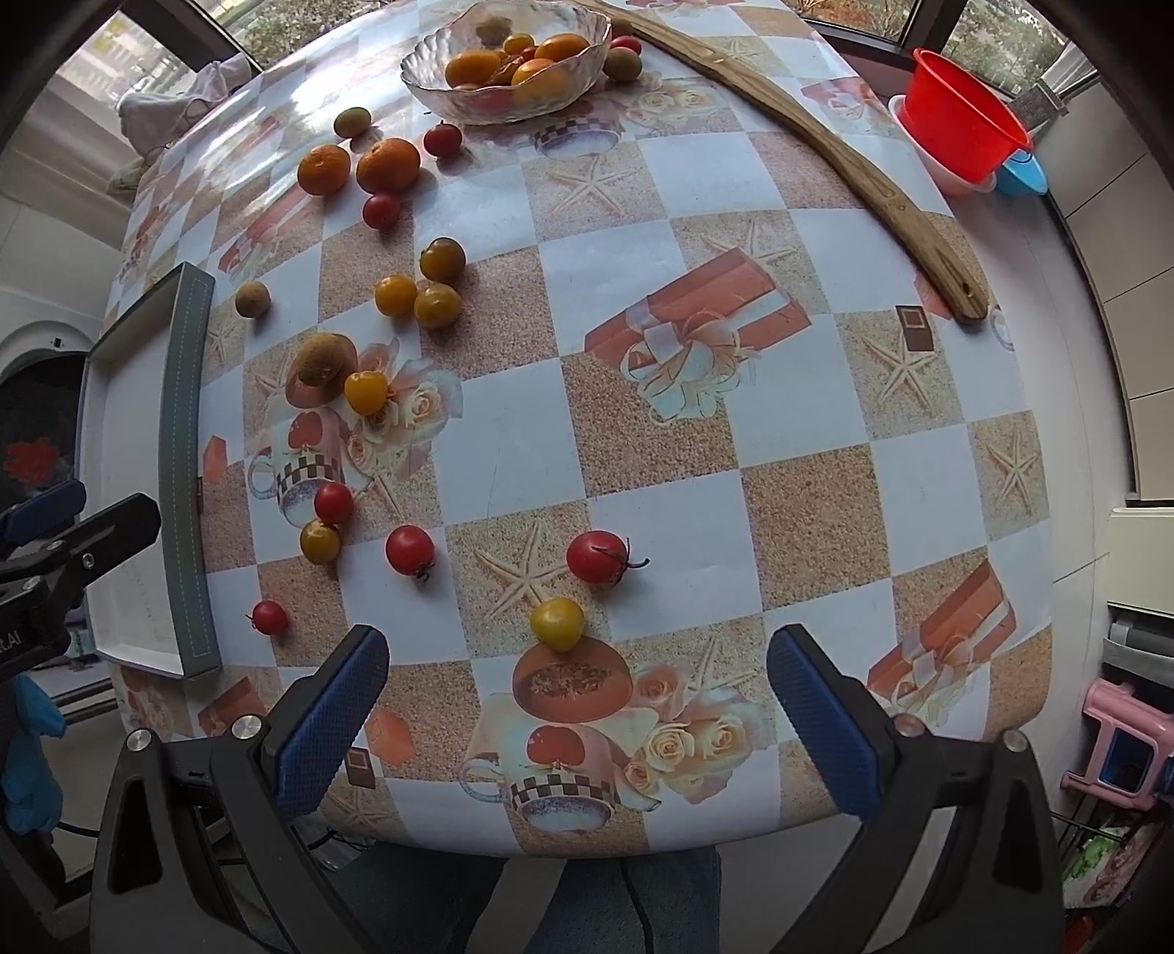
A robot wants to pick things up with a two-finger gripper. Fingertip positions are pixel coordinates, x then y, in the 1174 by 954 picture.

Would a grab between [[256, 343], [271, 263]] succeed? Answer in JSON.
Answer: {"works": true}

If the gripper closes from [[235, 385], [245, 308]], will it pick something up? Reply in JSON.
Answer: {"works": false, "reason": "finger_hits_object"}

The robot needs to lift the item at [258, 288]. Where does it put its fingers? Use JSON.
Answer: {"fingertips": [[244, 335], [277, 273]]}

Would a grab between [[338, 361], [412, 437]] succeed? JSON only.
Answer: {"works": false, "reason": "blocked"}

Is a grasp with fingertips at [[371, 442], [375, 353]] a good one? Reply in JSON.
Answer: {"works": true}

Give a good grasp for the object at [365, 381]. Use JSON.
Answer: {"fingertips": [[356, 437], [392, 354]]}

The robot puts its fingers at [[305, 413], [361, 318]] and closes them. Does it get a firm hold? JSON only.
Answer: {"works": true}

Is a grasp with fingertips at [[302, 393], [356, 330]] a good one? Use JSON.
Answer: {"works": true}

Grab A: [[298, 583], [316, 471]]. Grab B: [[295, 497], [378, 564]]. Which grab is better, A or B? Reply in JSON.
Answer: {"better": "B", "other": "slips"}

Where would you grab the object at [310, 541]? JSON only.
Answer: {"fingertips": [[306, 508], [363, 540]]}

